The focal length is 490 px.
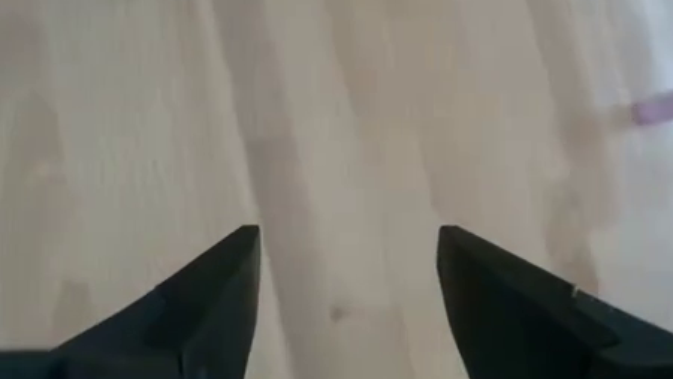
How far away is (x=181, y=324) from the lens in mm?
62

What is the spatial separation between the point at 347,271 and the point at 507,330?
26.0 centimetres

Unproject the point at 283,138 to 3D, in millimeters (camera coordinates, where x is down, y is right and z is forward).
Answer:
(-35, -37, 331)

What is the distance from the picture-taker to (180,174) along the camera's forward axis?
26.0 centimetres

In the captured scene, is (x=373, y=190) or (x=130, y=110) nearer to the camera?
(x=130, y=110)

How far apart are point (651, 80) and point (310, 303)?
1.281ft

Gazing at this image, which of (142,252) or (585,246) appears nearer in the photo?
(142,252)

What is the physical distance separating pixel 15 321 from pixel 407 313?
0.241 m

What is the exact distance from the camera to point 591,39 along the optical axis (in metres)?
0.446

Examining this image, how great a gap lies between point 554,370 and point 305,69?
0.981 feet

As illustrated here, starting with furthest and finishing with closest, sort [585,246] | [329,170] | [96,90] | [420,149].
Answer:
1. [585,246]
2. [420,149]
3. [329,170]
4. [96,90]

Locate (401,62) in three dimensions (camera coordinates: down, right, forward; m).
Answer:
(-0.098, 0.050, 0.371)

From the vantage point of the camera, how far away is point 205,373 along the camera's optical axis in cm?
6.5

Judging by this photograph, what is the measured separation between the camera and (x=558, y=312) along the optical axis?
0.069m

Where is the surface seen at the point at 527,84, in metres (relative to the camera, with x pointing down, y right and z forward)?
(-0.089, 0.161, 0.413)

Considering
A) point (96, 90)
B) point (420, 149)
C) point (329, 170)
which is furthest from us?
point (420, 149)

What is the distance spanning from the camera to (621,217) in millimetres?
433

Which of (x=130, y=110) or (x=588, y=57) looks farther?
(x=588, y=57)

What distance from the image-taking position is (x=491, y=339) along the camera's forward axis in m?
0.086

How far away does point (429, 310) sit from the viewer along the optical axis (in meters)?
0.357

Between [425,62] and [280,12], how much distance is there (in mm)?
120

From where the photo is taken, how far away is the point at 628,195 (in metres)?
0.439

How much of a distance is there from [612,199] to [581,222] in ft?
0.138
